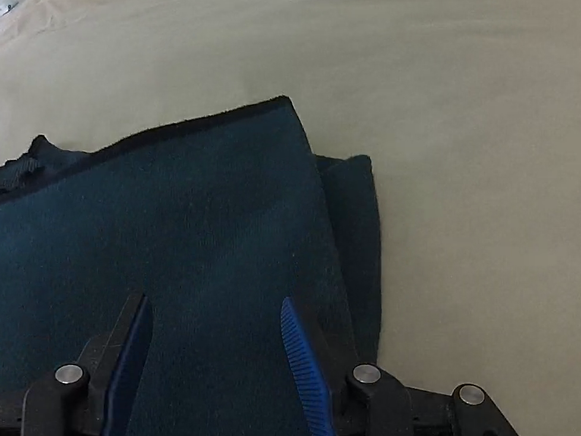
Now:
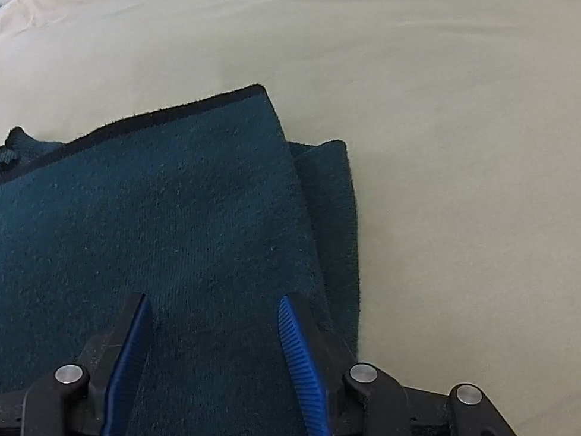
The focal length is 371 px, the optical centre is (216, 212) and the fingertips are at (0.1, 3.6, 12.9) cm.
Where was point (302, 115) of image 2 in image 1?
[326, 125]
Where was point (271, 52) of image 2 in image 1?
[293, 58]
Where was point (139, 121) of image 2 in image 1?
[165, 131]
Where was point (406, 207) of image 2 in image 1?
[427, 221]
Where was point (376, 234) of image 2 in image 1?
[398, 247]
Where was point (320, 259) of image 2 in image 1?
[343, 272]
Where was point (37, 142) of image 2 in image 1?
[61, 151]
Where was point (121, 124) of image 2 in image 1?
[147, 134]
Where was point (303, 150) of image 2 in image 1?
[329, 165]
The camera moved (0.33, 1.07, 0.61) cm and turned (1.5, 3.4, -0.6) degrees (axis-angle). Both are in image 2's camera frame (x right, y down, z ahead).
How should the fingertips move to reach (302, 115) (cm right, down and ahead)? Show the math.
Same point in image 1: (326, 125)
Lens distortion: small
Without the rotation = (326, 125) rotated by (-1.5, -3.4, 0.6) degrees = (303, 137)
Shift in y = 137 - 115 = 22 px
Pixels from centre = 137 - 212 = -75 px
Depth = (focal length * move down - pixels from centre * move ahead) / shift = (371 * 1.07 - (-75) * 0.61) / 22 = (396.97 - (-45.75)) / 22 = 442.72 / 22 = 20.1 cm
Right of the camera ≈ 4.9 cm
Down from the camera ≈ -5.5 cm
Offset = (right, down, depth) - fingertips = (4.9, -5.5, 20.1) - (0.1, 3.6, 12.9) = (4.8, -9.1, 7.2) cm
Is that point where the fingertips would close? no
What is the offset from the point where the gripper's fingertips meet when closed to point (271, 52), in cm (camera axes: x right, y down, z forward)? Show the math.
Same point in image 1: (293, 58)
Lens distortion: significant, but it mostly cancels in the depth
Without the rotation = (293, 58) rotated by (-1.5, -3.4, 0.6) degrees = (271, 71)
Shift in y = 71 - 52 = 19 px
Pixels from centre = 71 - 212 = -141 px
Depth = (focal length * move down - pixels from centre * move ahead) / shift = (371 * 1.07 - (-141) * 0.61) / 19 = (396.97 - (-86.01)) / 19 = 482.98 / 19 = 25.4 cm
Right of the camera ≈ 4.1 cm
Down from the camera ≈ -11.9 cm
Offset = (right, down, depth) - fingertips = (4.1, -11.9, 25.4) - (0.1, 3.6, 12.9) = (4.0, -15.5, 12.5) cm
Is that point where the fingertips would close? no
